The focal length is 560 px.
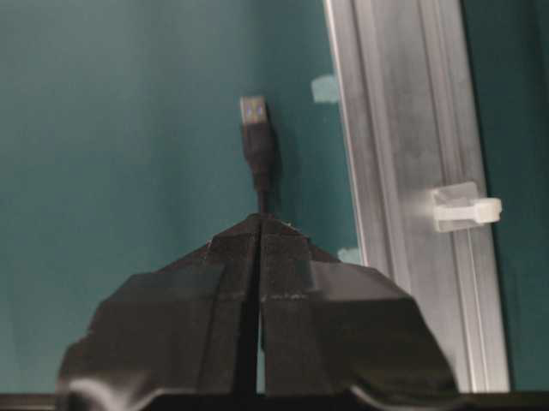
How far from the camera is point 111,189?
0.30 meters

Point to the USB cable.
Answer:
(259, 163)

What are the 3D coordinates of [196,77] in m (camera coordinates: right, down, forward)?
(-0.040, -0.073, 0.294)

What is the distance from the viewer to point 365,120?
0.26 metres

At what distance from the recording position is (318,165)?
28.8cm

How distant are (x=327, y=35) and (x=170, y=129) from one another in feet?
0.31

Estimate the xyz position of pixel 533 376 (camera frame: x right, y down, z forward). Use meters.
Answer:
(0.133, 0.082, 0.285)

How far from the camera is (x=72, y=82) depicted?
30.1 centimetres

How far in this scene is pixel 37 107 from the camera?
0.30m

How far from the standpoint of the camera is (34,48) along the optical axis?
0.991ft

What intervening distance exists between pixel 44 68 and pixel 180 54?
7.5cm

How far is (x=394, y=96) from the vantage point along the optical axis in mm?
259

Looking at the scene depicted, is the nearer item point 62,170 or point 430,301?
point 430,301

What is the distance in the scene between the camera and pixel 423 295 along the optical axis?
26.1 cm

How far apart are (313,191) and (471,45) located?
10.6 centimetres

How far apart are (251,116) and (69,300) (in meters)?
0.14

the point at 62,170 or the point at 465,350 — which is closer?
the point at 465,350
